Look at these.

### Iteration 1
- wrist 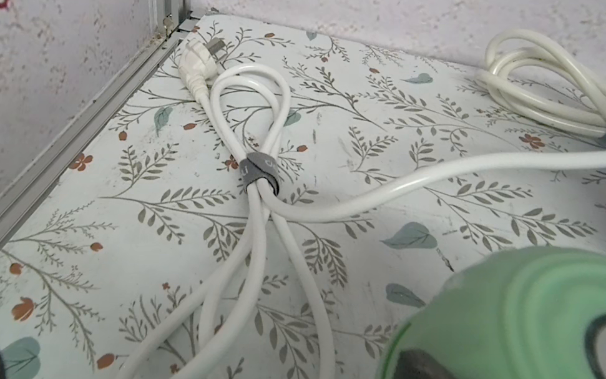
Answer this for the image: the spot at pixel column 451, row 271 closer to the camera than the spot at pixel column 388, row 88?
Yes.


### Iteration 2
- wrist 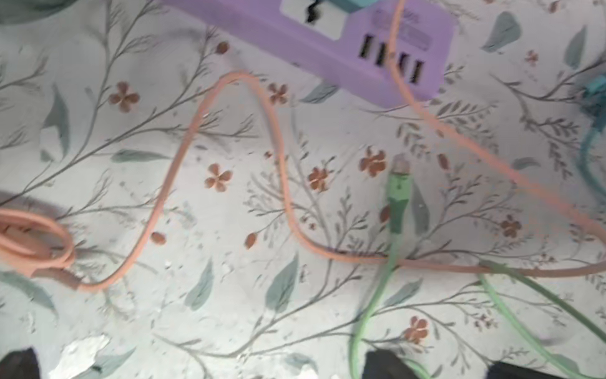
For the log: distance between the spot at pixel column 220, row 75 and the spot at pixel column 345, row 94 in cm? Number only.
7.2

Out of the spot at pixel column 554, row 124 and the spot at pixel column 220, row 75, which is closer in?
spot at pixel column 220, row 75


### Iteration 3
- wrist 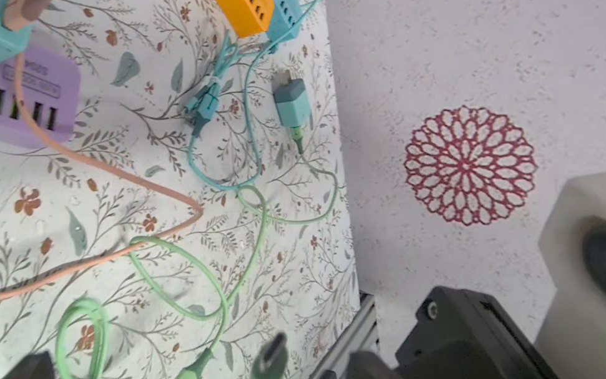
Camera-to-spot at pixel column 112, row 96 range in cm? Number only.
27.8

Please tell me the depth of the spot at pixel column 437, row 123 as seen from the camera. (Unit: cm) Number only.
70.4

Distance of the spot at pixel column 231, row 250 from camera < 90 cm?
Yes.

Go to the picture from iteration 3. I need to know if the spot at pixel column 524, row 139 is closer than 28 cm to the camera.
No.

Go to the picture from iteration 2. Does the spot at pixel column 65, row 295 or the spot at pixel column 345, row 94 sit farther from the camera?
spot at pixel column 345, row 94

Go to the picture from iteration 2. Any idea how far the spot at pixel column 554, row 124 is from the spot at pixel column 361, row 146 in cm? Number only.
13.6

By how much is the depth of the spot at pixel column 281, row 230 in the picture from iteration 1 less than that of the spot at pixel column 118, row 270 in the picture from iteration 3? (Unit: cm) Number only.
3.7

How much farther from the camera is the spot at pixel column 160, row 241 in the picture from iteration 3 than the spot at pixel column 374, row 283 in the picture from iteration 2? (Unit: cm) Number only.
6.0

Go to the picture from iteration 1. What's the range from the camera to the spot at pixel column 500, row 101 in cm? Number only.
35.7

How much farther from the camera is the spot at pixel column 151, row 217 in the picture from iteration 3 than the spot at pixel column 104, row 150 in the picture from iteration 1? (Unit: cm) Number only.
4.5

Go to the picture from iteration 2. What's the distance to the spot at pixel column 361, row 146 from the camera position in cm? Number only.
24.4

